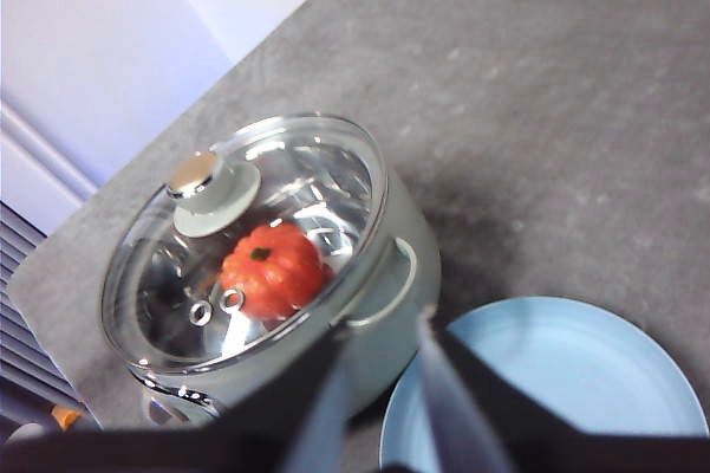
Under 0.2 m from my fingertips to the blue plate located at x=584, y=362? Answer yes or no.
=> No
